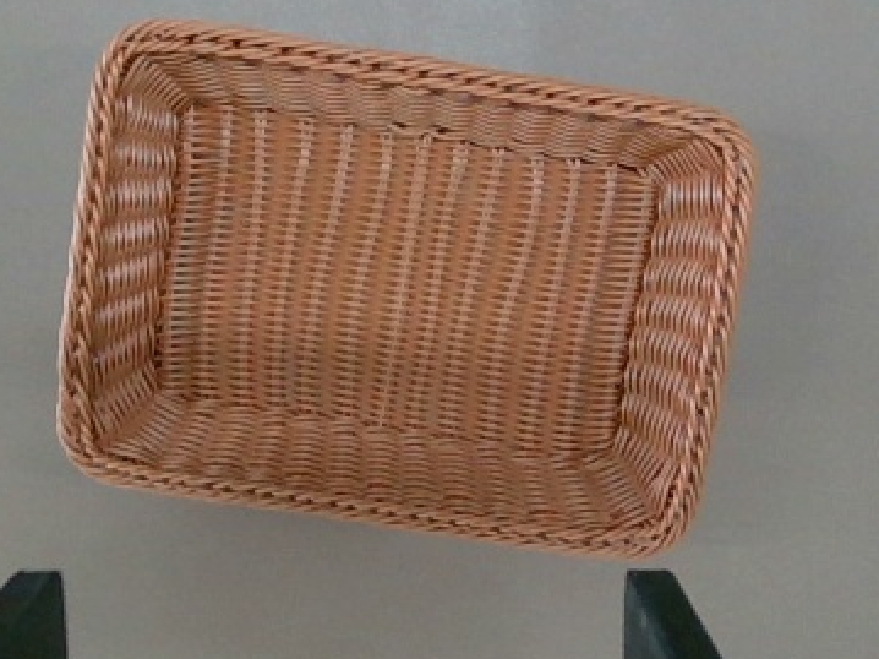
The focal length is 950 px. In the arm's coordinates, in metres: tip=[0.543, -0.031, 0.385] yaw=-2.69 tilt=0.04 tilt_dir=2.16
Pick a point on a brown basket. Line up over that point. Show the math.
Brown basket: at (385, 285)
Where the gripper would land: (386, 253)
Gap right in the picture ~ -0.002 m
Gap up in the picture ~ -0.019 m
Picture right, in the arm's axes = (cos(yaw), sin(yaw)) = (cos(-2.69), sin(-2.69)) = (-0.900, -0.436)
Picture up, in the arm's axes = (-sin(yaw), cos(yaw)) = (0.436, -0.900)
Move = gap right * picture right + gap up * picture up = -0.002 * (-0.900, -0.436) + (-0.019) * (0.436, -0.900) = (-0.006, 0.018) m
Target = tip + move = (0.543, -0.031) + (-0.006, 0.018) = (0.537, -0.013) m
Length of the move = sqrt((-0.006)**2 + 0.018**2) = 0.019 m
Already lined up (within 0.02 m)? 0.019 < 0.02, so yes
